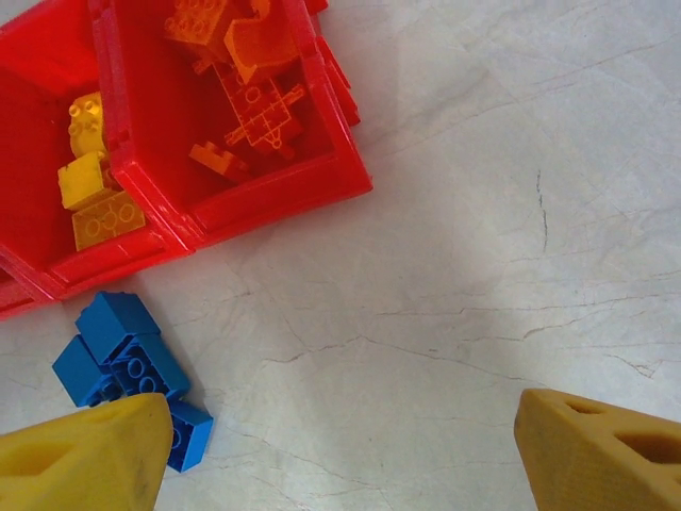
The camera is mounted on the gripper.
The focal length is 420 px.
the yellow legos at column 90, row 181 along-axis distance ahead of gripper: 216 mm.
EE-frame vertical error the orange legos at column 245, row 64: Up: 66 mm.
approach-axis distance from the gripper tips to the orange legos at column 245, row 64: 206 mm.
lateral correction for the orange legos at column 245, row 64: Left.
